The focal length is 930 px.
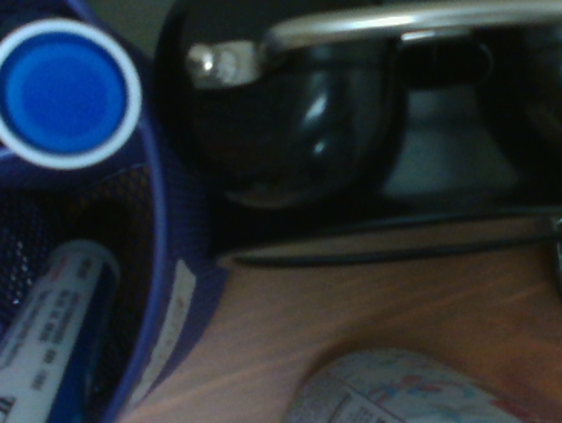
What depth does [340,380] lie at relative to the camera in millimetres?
229

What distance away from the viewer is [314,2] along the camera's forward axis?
0.139 m

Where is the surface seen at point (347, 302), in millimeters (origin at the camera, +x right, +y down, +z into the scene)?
(19, 26, 267)

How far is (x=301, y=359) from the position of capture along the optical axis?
0.879 ft

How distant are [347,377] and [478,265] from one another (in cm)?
6.0

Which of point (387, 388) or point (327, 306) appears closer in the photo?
point (387, 388)

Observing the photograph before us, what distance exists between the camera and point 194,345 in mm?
267

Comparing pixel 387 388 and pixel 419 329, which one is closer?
pixel 387 388

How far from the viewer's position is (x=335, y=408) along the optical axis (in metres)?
0.212

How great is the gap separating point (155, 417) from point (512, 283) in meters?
0.108

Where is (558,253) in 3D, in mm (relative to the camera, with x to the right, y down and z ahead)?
(76, 12, 253)

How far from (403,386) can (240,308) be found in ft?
0.255

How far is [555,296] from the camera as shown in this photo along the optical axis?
264 mm

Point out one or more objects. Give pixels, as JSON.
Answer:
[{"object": "black alarm clock", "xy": [447, 117]}]

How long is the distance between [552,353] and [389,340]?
0.047 meters

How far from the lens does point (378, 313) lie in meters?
0.267

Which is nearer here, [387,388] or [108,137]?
[108,137]

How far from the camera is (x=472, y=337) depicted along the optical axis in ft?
0.870
